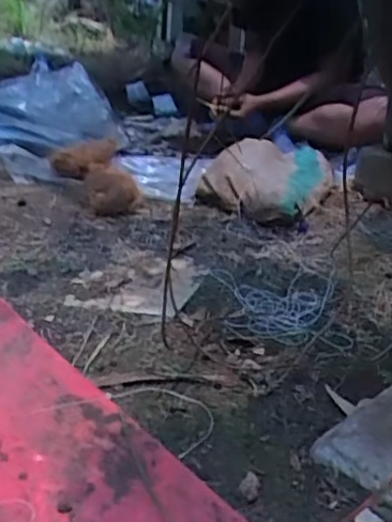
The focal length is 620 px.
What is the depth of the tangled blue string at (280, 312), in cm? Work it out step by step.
Endpoints: (210, 275), (335, 280)
True size: about 21.9 cm
Apparent size = sqrt((335 - 210)^2 + (280 - 275)^2) = 125 px
Distance = focal length * true size / apparent size = 620 * 21.9 / 125 = 108.6 cm
